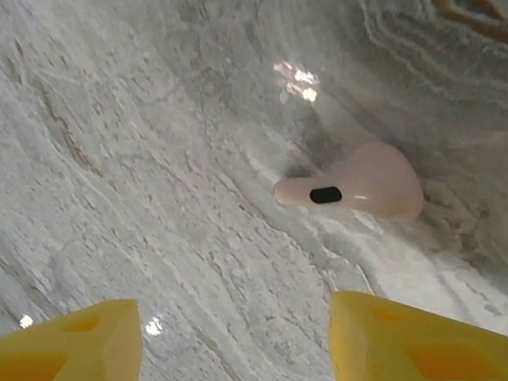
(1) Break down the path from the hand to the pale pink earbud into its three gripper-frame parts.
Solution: Right by 26 millimeters; up by 25 millimeters; forward by 8 millimeters
